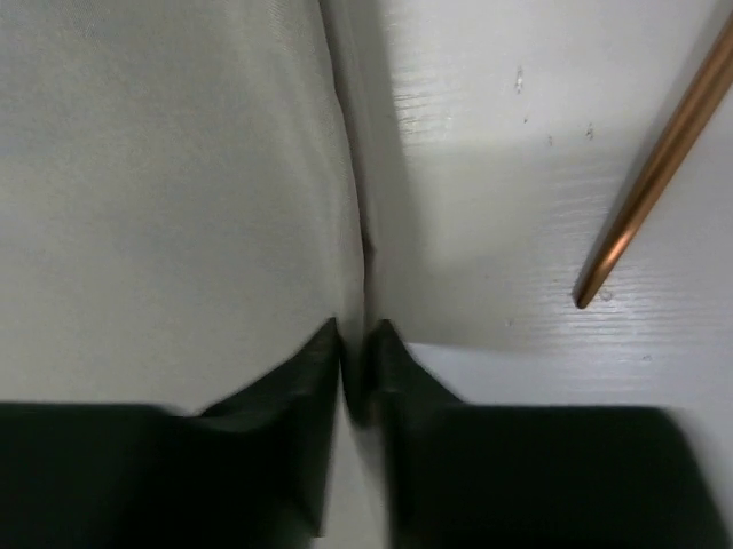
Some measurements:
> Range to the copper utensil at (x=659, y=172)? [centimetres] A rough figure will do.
11 centimetres
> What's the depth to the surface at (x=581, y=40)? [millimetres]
108 millimetres
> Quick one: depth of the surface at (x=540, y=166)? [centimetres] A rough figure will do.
12 centimetres
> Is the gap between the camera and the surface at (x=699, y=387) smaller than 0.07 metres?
nope
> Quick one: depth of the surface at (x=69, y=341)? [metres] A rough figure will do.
0.18 metres
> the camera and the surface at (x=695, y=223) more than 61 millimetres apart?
yep
